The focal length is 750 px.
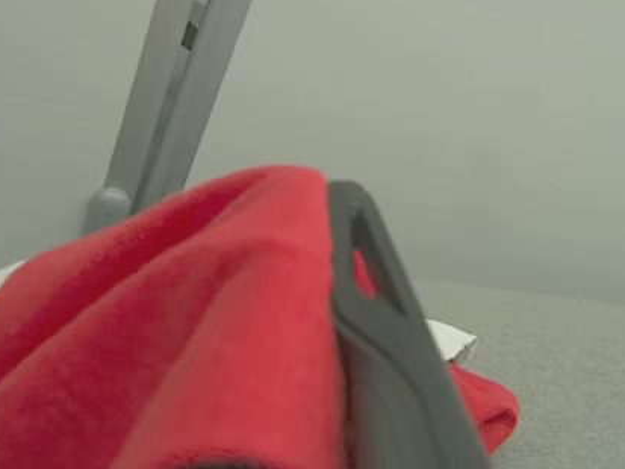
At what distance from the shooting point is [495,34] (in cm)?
67.4

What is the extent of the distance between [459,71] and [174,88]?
26.5cm

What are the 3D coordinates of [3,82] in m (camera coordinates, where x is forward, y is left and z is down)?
(0.600, 0.256, -0.126)

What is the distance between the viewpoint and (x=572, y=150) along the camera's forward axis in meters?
0.781

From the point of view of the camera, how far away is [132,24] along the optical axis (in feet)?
1.953

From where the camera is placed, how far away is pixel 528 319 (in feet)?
1.767

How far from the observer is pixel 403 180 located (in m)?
0.745

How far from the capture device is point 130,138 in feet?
2.178

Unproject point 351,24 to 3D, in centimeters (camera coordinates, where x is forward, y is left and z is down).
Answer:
(63.2, -3.5, -18.2)

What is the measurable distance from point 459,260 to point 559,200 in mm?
127

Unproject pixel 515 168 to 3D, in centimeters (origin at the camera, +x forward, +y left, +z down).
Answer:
(77.3, -21.1, -6.9)

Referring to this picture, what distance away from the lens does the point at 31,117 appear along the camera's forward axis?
2.053 feet

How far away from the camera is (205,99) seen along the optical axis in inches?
25.48

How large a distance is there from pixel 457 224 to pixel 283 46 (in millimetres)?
289

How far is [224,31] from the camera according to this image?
24.00 inches
